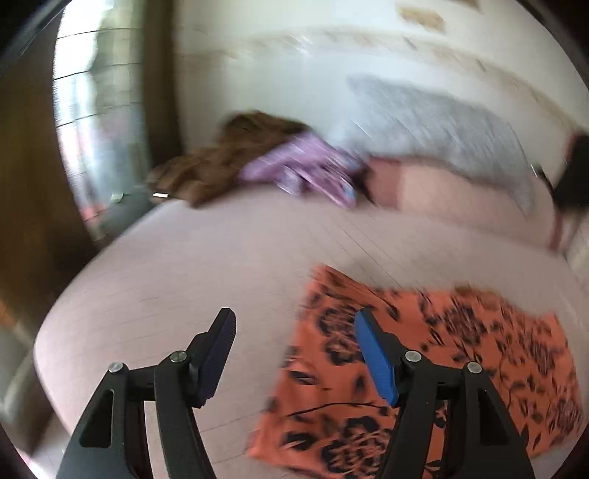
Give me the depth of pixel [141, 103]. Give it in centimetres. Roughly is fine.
Approx. 61 cm.
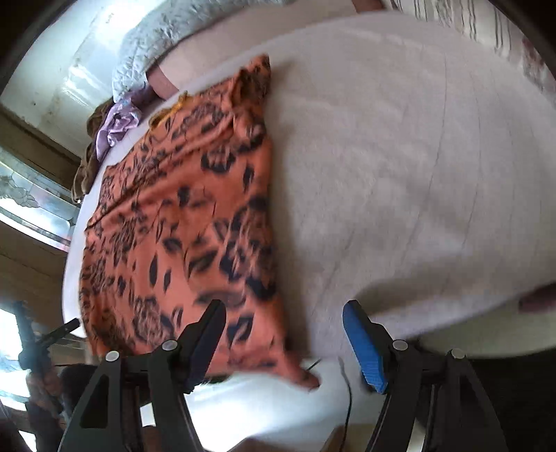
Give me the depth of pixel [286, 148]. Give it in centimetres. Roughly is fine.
Approx. 19 cm.
